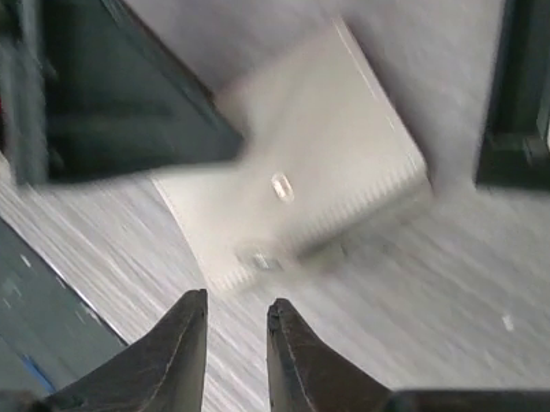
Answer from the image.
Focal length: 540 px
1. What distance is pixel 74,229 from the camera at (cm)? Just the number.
29.0
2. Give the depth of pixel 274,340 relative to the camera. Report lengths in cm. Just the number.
11.0
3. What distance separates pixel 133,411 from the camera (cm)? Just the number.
6.9
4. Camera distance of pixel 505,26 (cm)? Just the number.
17.0
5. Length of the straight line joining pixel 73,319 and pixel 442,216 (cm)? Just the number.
20.5
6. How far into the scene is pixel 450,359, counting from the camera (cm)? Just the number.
20.8
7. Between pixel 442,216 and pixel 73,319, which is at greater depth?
pixel 73,319
